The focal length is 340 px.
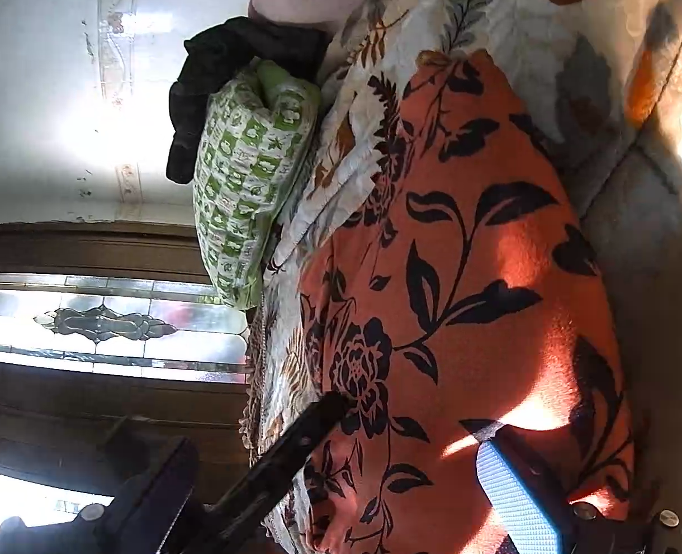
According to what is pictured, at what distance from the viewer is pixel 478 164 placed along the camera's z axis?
0.406 ft

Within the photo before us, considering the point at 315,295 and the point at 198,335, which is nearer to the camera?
the point at 315,295

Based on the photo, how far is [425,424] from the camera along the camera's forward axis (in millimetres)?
131

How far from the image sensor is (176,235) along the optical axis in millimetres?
1207

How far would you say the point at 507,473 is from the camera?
0.073 metres

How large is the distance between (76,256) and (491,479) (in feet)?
4.616

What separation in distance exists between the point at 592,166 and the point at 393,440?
16.2cm

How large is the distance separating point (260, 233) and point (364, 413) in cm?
49.6

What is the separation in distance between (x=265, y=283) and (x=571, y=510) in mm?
719

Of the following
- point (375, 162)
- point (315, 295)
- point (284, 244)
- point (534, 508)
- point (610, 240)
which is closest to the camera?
point (534, 508)

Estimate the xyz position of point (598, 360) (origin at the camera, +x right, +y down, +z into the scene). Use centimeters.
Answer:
(7.3, 2.0, 7.6)

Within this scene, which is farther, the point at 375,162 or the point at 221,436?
the point at 221,436

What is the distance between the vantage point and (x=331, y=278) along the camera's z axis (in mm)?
262

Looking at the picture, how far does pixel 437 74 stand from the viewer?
161 millimetres

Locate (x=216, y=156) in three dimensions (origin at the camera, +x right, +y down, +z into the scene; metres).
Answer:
(-0.206, -0.209, 0.531)

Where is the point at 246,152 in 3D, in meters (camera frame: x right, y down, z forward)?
(-0.143, -0.196, 0.495)

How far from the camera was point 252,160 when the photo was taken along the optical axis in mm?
503

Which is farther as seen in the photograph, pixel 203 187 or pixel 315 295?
pixel 203 187

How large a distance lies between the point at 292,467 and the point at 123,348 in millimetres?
1094

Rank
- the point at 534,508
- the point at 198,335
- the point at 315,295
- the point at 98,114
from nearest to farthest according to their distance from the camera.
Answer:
the point at 534,508 → the point at 315,295 → the point at 98,114 → the point at 198,335

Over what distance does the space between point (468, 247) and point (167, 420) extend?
1.117 m

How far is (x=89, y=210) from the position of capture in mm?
1083

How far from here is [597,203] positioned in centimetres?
11.8
